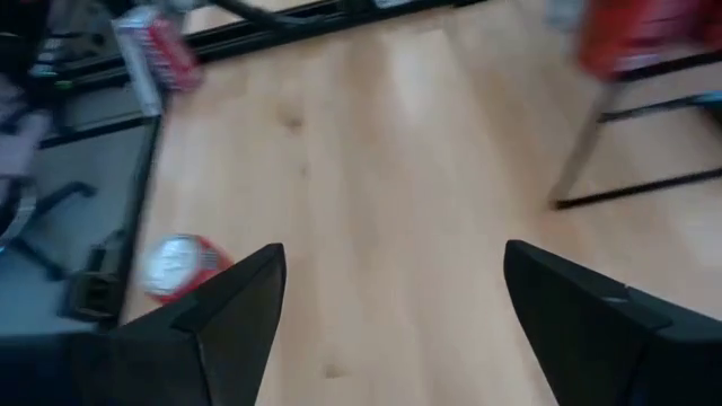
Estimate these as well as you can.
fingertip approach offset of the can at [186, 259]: 17.5 cm.
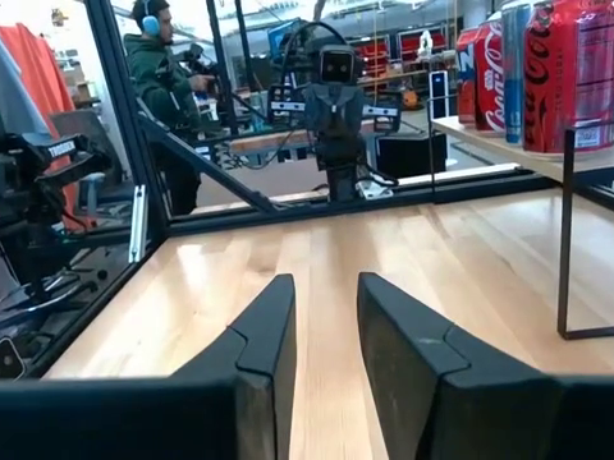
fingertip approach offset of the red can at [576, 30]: 23.5 cm.
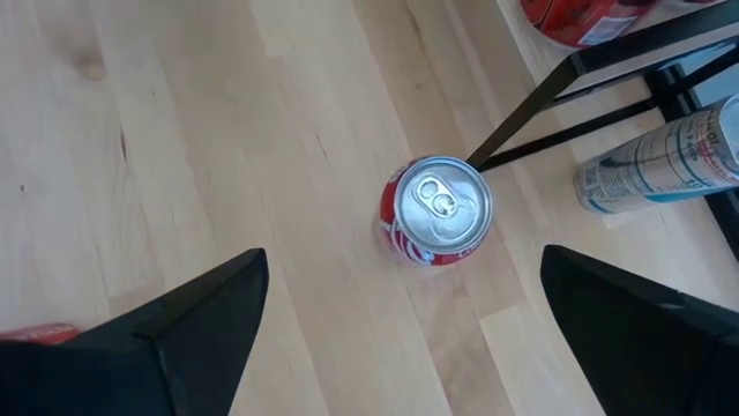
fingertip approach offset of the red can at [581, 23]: 9.9 cm.
